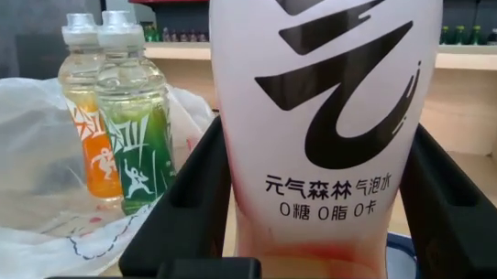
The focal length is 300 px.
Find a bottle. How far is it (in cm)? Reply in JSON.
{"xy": [79, 69], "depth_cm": 32.1}
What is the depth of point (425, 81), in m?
0.077
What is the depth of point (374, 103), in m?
0.070
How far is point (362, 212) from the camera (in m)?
0.086
